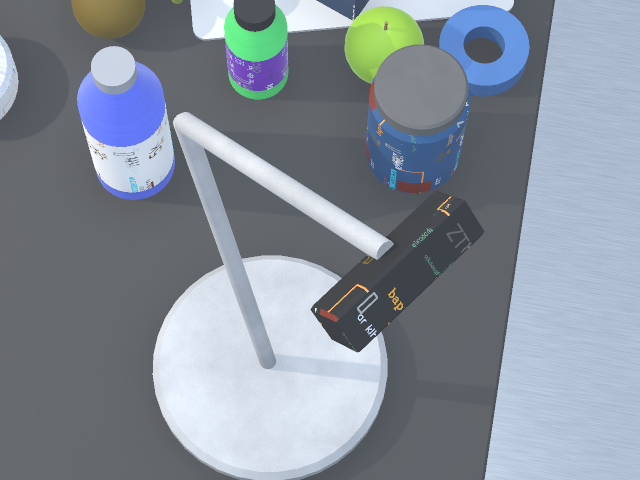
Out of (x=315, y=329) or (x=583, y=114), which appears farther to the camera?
(x=583, y=114)

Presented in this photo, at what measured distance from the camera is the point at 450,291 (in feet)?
4.334

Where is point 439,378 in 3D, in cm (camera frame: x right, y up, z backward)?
(8.7, -10.1, -129.7)

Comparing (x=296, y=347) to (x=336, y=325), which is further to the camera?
(x=296, y=347)

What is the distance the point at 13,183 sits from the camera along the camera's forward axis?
1.350 meters

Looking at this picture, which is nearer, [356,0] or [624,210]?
[356,0]

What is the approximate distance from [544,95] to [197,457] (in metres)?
0.980

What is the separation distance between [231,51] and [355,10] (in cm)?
11.8

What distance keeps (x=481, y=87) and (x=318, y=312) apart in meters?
0.529

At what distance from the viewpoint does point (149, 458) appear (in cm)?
127.5

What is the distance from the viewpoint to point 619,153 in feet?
6.864

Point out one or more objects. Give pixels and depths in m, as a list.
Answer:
- bottle (126, 125): 1.233 m
- jar (417, 118): 1.242 m

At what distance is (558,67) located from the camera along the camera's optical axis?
213.2cm

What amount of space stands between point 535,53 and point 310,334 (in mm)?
294

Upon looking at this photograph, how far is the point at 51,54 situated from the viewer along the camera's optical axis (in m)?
1.389

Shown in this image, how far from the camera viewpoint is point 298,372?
1279mm

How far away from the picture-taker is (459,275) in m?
1.326

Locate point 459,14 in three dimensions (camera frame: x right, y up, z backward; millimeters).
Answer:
(108, 174, -1382)
